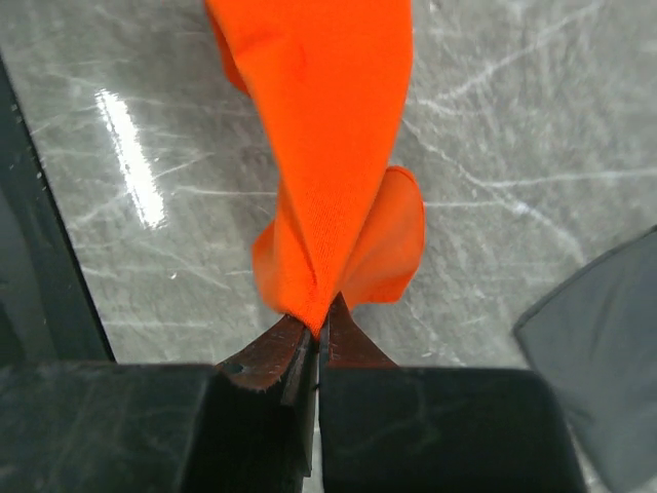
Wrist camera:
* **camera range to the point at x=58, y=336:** 358 mm
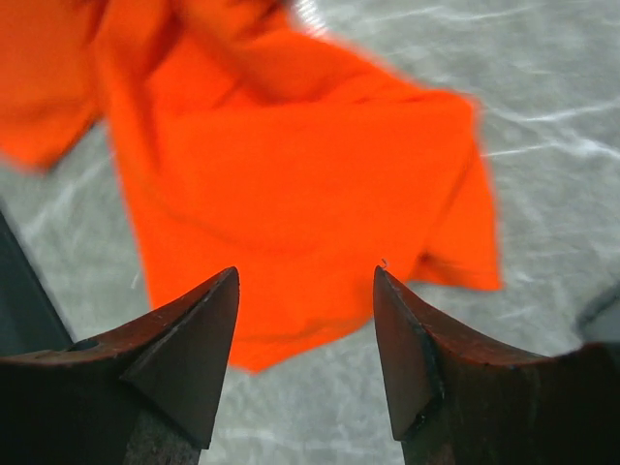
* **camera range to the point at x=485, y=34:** 269 mm
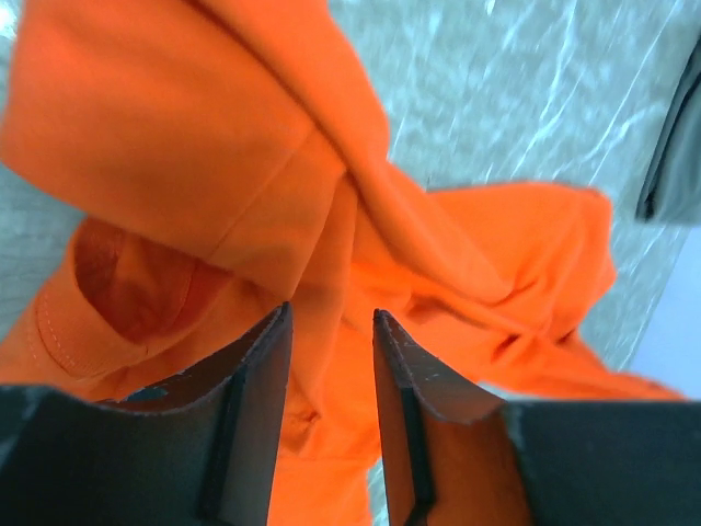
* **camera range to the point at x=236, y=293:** 167 mm
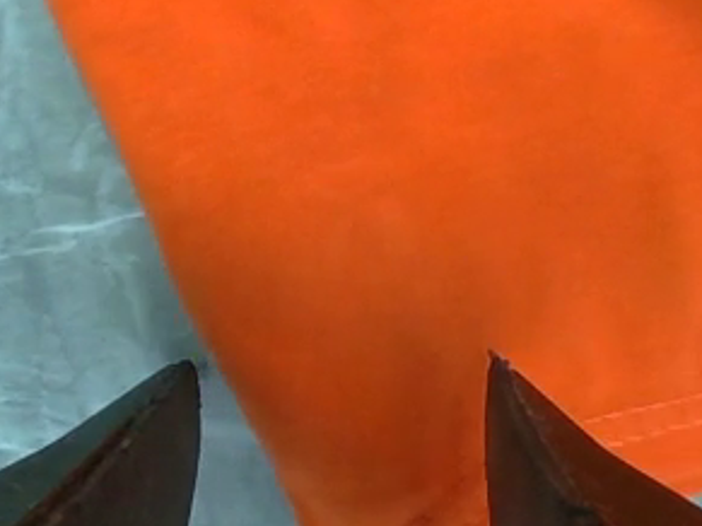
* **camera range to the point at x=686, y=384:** 161 mm
